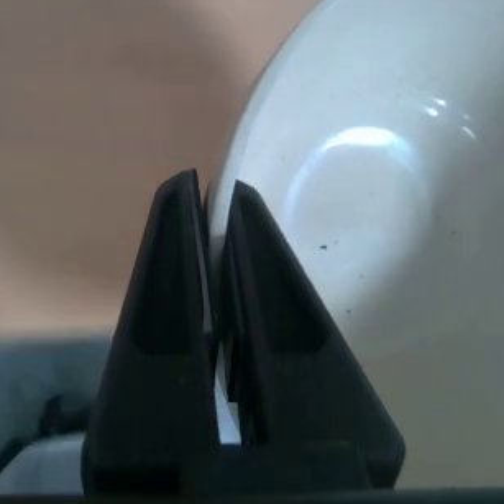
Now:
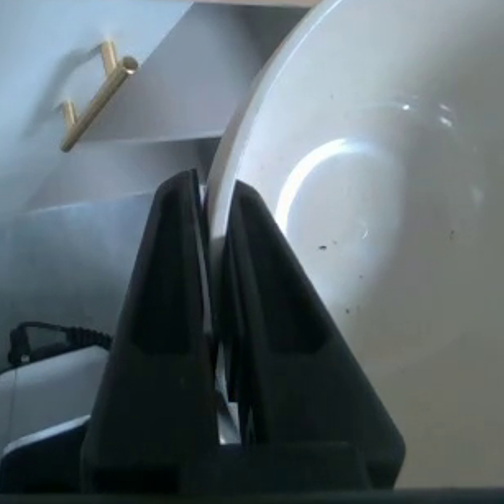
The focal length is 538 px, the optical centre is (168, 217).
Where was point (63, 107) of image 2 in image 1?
hidden
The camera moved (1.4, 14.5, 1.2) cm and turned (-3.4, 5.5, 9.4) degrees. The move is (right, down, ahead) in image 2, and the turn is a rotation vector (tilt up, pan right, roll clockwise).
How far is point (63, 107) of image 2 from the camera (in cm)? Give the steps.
In image 1: hidden, so can't triangulate
Depth by eye ≈ 42.1 cm
